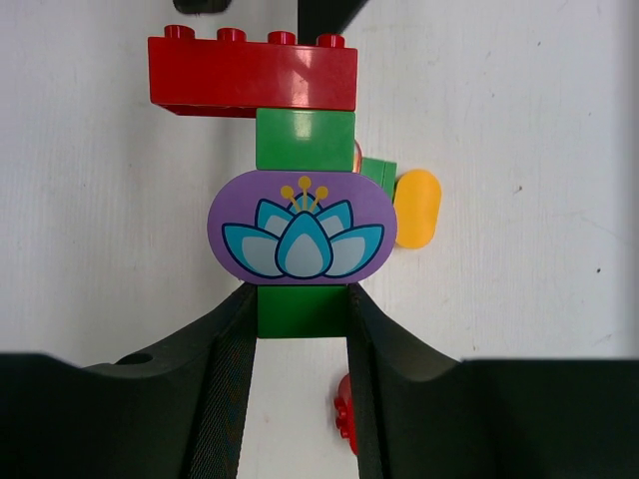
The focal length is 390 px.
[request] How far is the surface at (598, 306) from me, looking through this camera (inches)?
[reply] Approx. 14.8 inches.
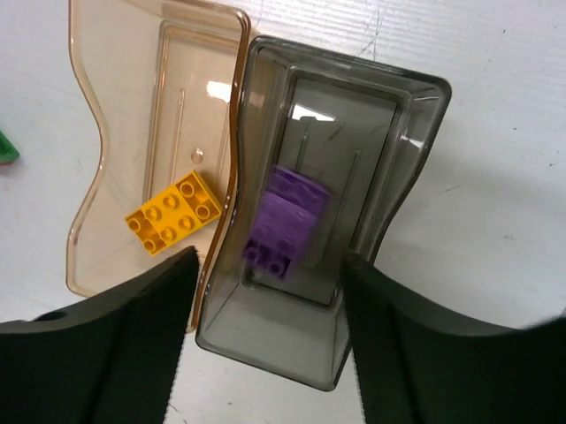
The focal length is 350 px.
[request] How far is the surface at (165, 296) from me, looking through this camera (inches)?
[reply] Approx. 4.3 inches.
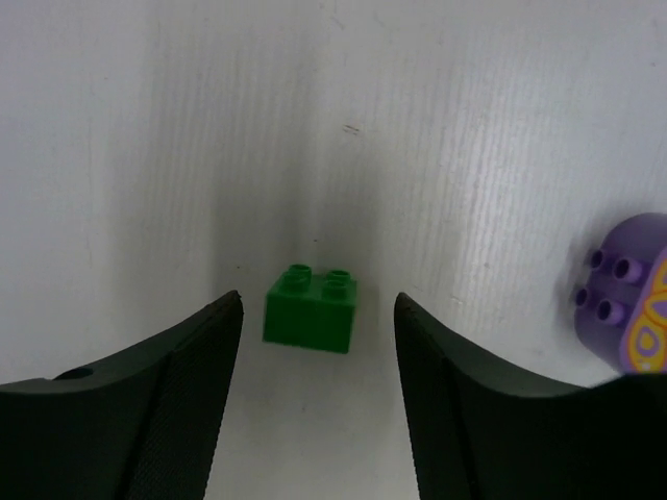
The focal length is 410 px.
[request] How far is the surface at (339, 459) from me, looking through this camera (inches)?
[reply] Approx. 7.6 inches.
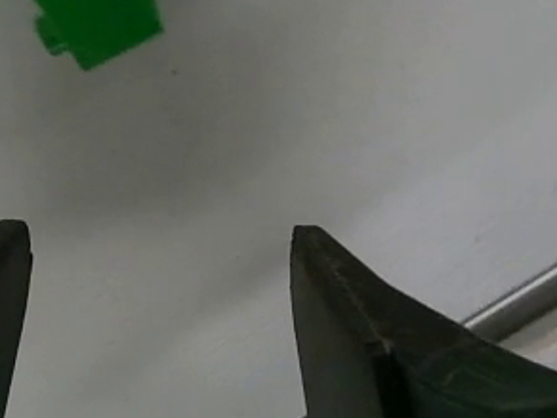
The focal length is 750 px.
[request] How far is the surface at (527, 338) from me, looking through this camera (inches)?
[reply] Approx. 12.4 inches.
